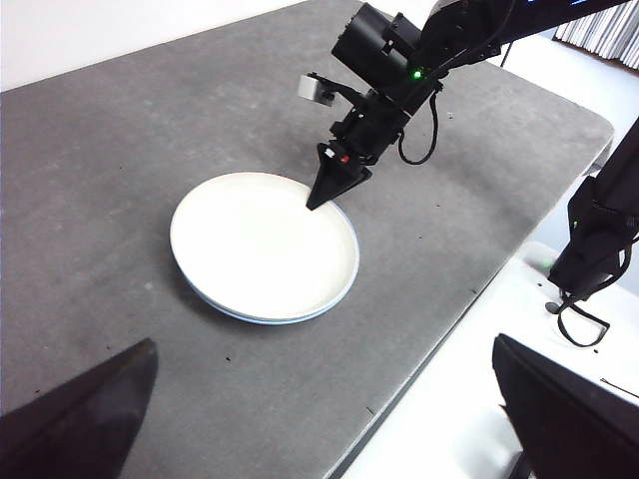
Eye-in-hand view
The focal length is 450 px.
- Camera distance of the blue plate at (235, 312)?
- 48.0 centimeters or so.
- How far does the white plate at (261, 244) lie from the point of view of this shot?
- Looks like 55.2 centimeters.
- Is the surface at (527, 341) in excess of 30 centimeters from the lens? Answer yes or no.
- Yes
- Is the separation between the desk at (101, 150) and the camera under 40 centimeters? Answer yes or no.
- No
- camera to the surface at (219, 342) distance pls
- I'd say 49.3 centimeters.
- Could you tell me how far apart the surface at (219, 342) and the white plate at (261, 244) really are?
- It comes to 12.7 centimeters.
